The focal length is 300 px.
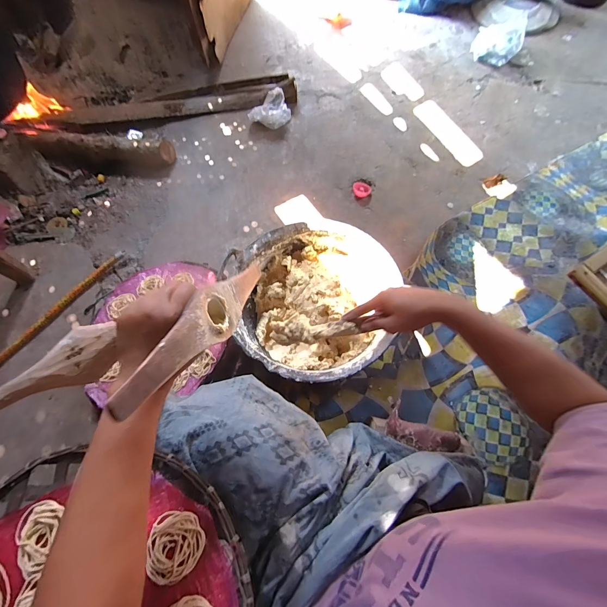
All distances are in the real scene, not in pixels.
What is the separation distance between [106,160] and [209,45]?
68.0cm

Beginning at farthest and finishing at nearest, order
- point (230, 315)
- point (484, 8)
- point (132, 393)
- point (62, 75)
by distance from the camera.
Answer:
1. point (484, 8)
2. point (62, 75)
3. point (230, 315)
4. point (132, 393)

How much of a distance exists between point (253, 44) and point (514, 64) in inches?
47.41

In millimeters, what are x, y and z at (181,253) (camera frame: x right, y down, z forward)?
(-405, -166, 1016)

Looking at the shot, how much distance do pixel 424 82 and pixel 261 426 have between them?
4.988 feet

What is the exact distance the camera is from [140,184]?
1.18 metres

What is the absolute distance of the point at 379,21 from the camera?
4.994 feet

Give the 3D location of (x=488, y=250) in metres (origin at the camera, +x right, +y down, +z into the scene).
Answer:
(0.591, -0.170, 0.976)

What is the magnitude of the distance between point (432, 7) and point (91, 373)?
2.06 metres

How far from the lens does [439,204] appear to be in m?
1.05

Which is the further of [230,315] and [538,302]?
[538,302]

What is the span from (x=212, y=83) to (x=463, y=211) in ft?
4.09

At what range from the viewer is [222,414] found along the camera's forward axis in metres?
0.47

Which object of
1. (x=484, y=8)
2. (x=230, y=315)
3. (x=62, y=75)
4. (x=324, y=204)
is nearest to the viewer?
(x=230, y=315)

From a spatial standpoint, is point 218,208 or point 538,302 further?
point 218,208

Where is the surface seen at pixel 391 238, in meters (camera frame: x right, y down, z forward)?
(0.284, -0.209, 0.981)

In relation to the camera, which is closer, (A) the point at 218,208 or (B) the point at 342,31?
(A) the point at 218,208

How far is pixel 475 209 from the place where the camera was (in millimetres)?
1037

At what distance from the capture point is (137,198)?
1.15 meters

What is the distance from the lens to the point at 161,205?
3.682ft

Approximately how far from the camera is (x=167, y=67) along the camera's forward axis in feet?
4.72

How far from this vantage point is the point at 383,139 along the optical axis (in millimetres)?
1202

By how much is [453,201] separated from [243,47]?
1302 millimetres
